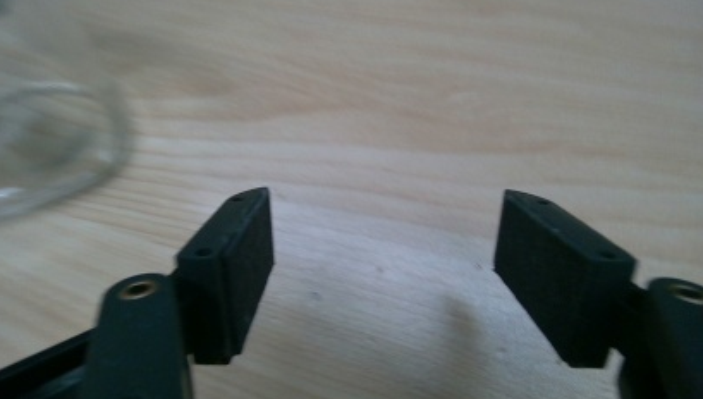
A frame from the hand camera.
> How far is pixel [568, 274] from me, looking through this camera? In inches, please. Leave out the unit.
2.8
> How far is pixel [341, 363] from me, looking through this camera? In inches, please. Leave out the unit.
4.4
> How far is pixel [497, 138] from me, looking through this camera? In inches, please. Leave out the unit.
6.3
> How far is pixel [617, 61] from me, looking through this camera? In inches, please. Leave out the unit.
7.4
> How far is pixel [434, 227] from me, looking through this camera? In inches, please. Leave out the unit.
5.3
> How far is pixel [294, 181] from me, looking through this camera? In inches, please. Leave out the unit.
5.8
